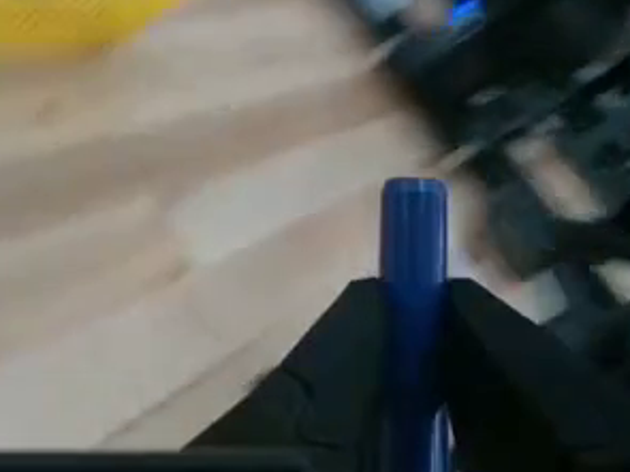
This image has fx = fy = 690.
Prompt: Give an estimate of the distance between the point at (483, 97) and the point at (11, 7). I need it in cm. No need to be exact. Number only.
Response: 37

Prompt: Let me know the depth of the point at (37, 84). I need it in cm. No need to be exact. Number only.
Response: 34

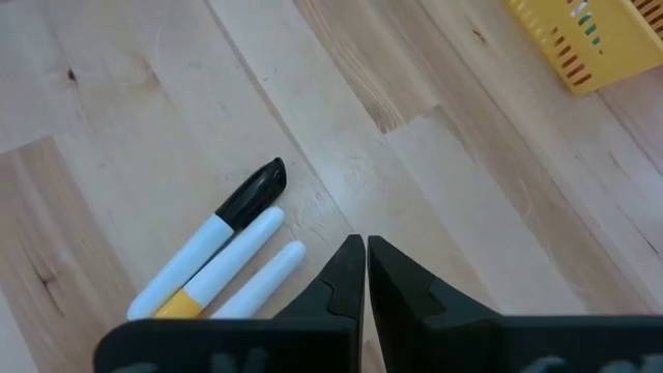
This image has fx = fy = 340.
Prompt: Give an estimate of the distance between the point at (147, 26) and the point at (168, 102). I need it in cm. No need to be exact. Number only.
Response: 5

Prompt: Let me know the depth of the point at (147, 26). I need it in cm. No need to be exact. Number only.
Response: 17

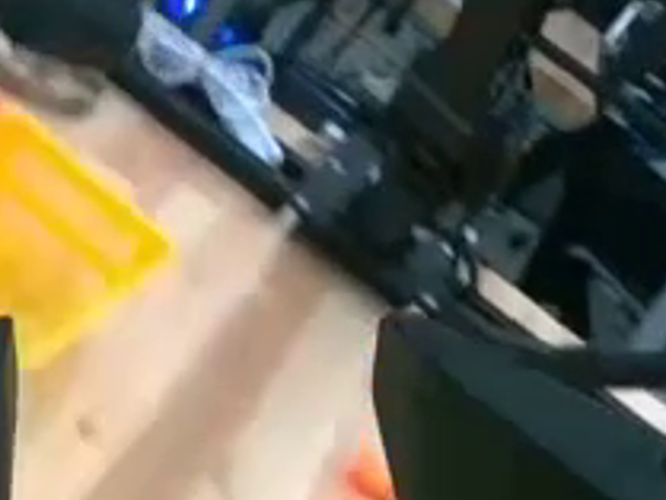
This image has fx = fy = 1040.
Prompt: Give an estimate of the distance between the point at (536, 183) and the point at (431, 167). I need it in cm. No need to be exact. Number only.
Response: 187

Prompt: Let me know the depth of the point at (581, 20). I need it in cm. No need to be exact. Number only.
Response: 236

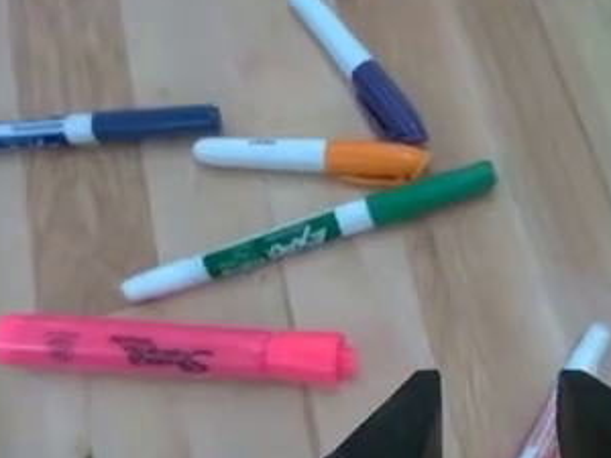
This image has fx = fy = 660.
Prompt: Give an estimate of the distance between the point at (373, 393) and the point at (438, 397). I need it in cm. No need to be exact. Number only.
Response: 13

Prompt: Let me know the depth of the point at (29, 456). I need it in cm. No need to be exact. Number only.
Response: 24

